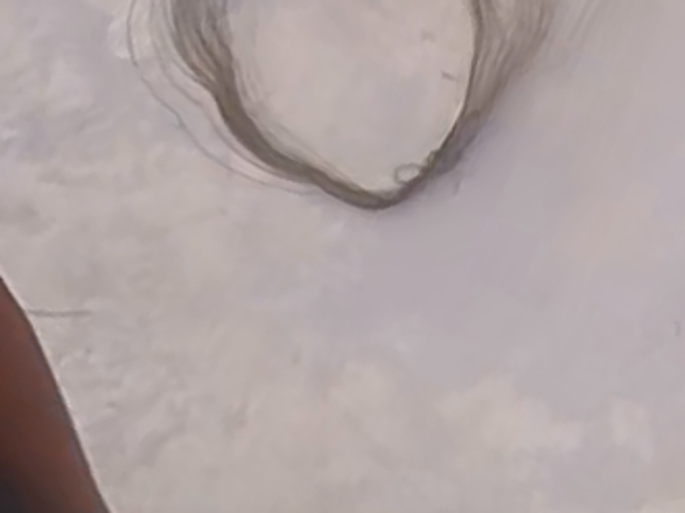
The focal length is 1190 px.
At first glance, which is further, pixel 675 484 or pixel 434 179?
pixel 434 179

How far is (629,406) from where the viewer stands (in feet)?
3.140

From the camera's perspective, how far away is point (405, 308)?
101.5 centimetres

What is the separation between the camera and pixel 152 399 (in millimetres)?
944

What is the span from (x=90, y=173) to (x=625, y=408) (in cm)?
51.4

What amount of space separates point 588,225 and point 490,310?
5.08 inches

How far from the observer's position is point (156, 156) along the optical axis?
3.510ft

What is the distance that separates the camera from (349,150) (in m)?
1.099

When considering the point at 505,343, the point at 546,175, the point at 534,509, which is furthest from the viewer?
the point at 546,175

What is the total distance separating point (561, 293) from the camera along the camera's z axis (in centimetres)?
102.7

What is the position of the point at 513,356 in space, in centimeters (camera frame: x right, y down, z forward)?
(14.4, 8.4, 99.5)

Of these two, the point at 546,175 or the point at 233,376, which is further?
the point at 546,175

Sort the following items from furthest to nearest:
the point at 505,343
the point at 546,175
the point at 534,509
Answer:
1. the point at 546,175
2. the point at 505,343
3. the point at 534,509

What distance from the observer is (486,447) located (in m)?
0.943

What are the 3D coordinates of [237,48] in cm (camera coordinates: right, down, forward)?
(-10.0, -19.7, 114.8)

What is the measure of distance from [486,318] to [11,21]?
62.4 cm

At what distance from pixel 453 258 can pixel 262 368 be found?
0.661 ft

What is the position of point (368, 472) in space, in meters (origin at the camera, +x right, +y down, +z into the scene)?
(0.020, 0.168, 0.922)

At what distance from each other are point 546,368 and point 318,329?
194 millimetres

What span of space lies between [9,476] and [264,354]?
0.525 meters

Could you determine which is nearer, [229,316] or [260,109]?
[229,316]

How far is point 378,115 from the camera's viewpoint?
112.2 cm

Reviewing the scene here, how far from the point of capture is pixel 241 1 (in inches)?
46.51
